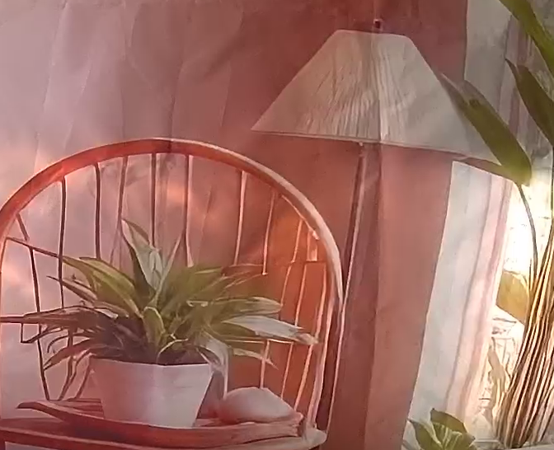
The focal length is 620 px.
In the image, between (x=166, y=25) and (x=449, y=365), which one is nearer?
(x=166, y=25)

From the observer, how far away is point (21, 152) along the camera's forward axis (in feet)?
1.96

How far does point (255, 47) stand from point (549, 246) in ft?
1.39

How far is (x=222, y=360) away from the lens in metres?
0.68

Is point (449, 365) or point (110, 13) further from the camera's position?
point (449, 365)

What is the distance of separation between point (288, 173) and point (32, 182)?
264 millimetres

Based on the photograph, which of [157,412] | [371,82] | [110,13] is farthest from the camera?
[157,412]

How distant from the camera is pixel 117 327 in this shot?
658mm

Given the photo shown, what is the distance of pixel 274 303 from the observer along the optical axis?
67.6cm

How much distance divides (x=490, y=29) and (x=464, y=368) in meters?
0.42

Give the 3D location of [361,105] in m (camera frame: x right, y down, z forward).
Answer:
(0.089, -0.128, 0.639)

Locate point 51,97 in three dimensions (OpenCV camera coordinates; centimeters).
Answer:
(-22.1, -13.7, 58.8)

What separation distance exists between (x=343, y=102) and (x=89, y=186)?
27.5 centimetres

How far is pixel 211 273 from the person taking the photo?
656mm

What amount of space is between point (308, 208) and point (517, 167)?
25.7cm

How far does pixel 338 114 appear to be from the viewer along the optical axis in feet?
2.09

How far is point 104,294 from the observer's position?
64.7cm

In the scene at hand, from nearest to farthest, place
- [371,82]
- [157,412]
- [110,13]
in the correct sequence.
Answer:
[110,13]
[371,82]
[157,412]

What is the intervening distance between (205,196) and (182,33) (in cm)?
17.1

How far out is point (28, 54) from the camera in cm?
57.4

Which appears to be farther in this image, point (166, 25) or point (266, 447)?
point (266, 447)

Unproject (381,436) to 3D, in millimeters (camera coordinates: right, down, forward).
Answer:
(140, 268, 758)

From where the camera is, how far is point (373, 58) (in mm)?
627
